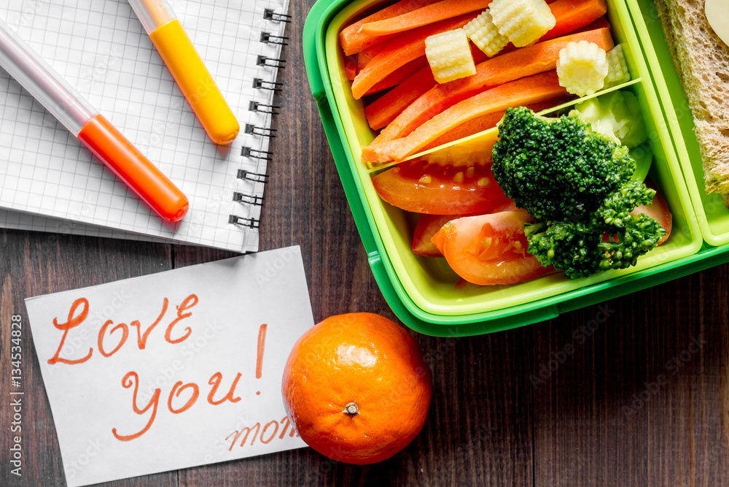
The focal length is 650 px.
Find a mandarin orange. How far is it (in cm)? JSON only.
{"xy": [356, 388], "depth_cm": 26.1}
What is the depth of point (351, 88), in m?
0.277
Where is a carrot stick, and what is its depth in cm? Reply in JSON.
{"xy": [489, 79], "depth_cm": 26.2}
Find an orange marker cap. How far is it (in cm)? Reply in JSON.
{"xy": [133, 168], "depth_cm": 29.3}
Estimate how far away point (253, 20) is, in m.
0.303
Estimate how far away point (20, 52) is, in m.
0.292
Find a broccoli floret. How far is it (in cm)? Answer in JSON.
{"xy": [574, 193], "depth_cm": 24.1}
